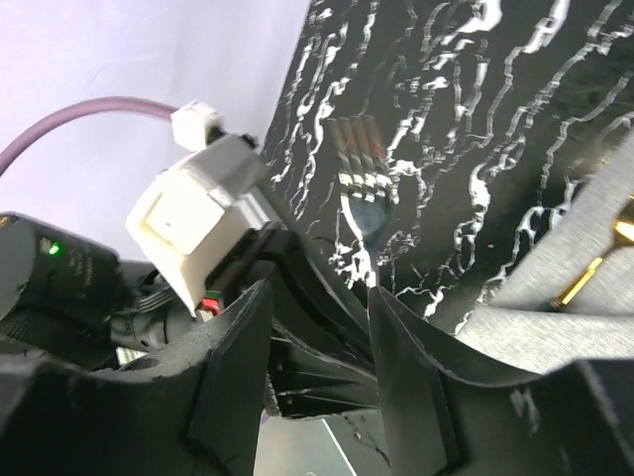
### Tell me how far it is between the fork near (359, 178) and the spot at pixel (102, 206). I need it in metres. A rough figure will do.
Around 0.40 m, point to point.

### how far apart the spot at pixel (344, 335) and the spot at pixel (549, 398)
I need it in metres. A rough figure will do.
About 0.17 m, straight-line.

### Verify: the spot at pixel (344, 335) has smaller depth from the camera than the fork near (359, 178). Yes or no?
Yes.

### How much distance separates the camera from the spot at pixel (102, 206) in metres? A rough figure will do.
I'd estimate 0.58 m.

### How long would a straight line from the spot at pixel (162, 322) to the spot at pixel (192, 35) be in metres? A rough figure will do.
About 0.41 m.

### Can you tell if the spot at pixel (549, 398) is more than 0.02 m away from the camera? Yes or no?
Yes.

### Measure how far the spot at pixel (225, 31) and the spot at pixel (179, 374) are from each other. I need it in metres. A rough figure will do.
About 0.53 m.

